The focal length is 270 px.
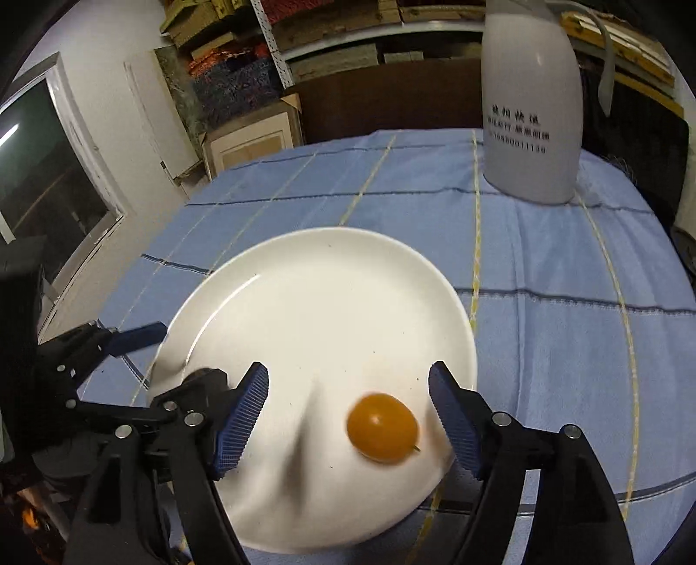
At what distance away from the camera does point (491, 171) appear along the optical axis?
0.287 metres

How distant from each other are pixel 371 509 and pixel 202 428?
10.0cm

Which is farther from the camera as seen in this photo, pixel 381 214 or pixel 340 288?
pixel 381 214

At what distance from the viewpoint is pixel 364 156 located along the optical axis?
16.95 inches

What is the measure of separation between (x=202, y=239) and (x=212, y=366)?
26.6 cm

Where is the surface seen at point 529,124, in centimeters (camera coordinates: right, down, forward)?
(19.0, -18.2, 19.3)

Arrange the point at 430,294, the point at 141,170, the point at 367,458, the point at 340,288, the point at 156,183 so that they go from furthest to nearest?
the point at 156,183, the point at 141,170, the point at 340,288, the point at 430,294, the point at 367,458

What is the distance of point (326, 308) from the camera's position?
220mm

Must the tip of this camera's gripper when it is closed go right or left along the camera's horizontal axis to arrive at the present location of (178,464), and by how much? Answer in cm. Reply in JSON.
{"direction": "left", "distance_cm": 4.8}

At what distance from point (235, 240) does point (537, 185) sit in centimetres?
40.2

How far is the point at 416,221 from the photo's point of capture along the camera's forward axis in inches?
11.04

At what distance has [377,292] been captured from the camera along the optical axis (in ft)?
0.702

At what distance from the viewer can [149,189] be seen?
39.37 inches

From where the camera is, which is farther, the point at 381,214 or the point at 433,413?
the point at 381,214

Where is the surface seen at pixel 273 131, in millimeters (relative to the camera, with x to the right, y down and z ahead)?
(-349, -750, 1016)

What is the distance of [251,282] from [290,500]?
0.645 ft

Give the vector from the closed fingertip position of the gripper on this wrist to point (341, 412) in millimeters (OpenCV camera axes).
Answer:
(-7, 39, 34)

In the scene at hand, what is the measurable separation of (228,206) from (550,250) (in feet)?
1.650

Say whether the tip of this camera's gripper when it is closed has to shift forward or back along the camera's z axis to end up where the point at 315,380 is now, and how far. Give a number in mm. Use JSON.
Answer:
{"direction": "forward", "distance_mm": 54}

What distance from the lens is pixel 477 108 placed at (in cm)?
74.5

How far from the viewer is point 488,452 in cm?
6.3

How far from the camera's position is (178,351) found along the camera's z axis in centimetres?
20.8

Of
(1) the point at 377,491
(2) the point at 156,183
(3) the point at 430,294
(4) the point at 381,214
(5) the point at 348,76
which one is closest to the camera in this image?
(1) the point at 377,491

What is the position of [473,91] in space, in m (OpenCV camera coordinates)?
(0.456, -0.761, 0.700)

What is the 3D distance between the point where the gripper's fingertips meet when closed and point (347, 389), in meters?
0.051

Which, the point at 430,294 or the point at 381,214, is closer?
the point at 430,294

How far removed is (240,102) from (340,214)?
129.6cm
